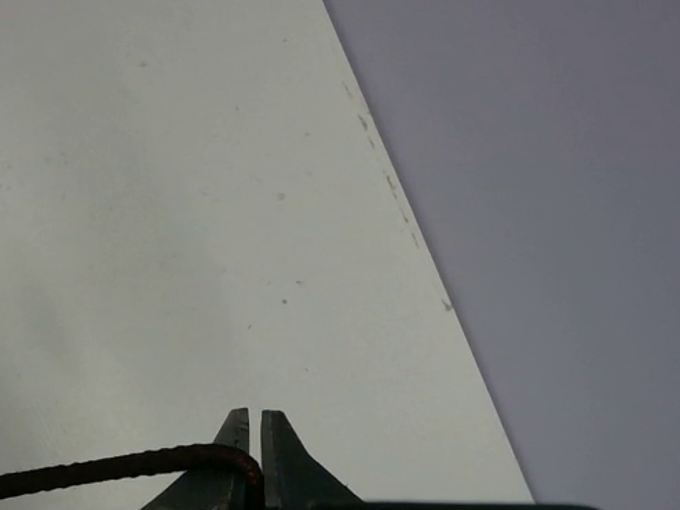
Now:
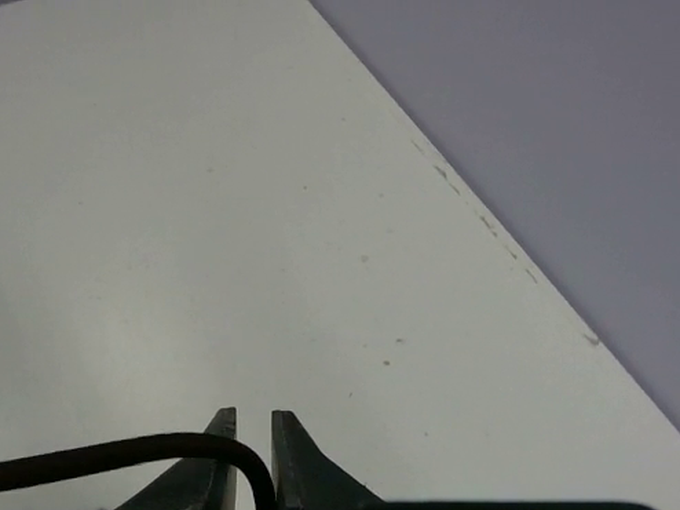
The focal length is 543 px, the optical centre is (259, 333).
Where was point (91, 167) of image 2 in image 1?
[6, 25]
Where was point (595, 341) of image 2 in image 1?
[449, 306]
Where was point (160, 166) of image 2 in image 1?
[88, 45]
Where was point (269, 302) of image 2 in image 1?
[187, 225]
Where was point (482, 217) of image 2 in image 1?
[388, 176]
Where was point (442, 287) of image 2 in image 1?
[343, 238]
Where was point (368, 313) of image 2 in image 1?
[276, 252]
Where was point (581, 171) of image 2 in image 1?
[481, 165]
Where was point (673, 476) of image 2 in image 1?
[474, 420]
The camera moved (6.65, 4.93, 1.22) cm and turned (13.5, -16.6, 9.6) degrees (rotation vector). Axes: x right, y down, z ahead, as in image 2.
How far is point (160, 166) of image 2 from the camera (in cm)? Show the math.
In image 1: (88, 45)
Lens distortion: small
Corrected for the turn = (88, 45) rotated by (-13.5, 16.6, -9.6) degrees = (228, 219)
Shift in x = 228 - 160 = 68 px
Pixels from centre = 228 - 259 = -31 px
Depth = (focal length × move right - pixels from centre × move ahead) / shift = (543 × 6.65 - (-31) × 1.22) / 68 = (3610.95 - (-37.82)) / 68 = 3648.77 / 68 = 53.7 cm
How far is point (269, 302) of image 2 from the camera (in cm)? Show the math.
In image 1: (187, 225)
Lens distortion: small
Corrected for the turn = (187, 225) rotated by (-13.5, 16.6, -9.6) degrees = (339, 355)
Shift in x = 339 - 269 = 70 px
Pixels from centre = 339 - 259 = 80 px
Depth = (focal length × move right - pixels from centre × move ahead) / shift = (543 × 6.65 - 80 × 1.22) / 70 = (3610.95 - 97.6) / 70 = 3513.35 / 70 = 50.2 cm
